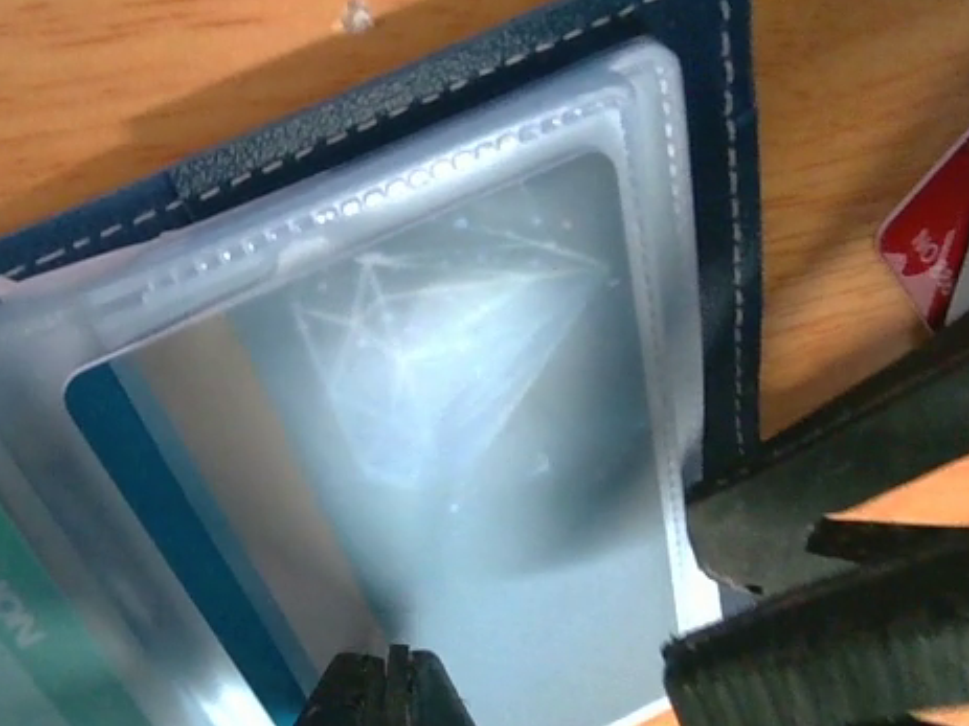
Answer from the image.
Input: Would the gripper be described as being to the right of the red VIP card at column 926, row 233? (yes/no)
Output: no
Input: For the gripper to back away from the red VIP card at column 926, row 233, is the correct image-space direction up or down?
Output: down
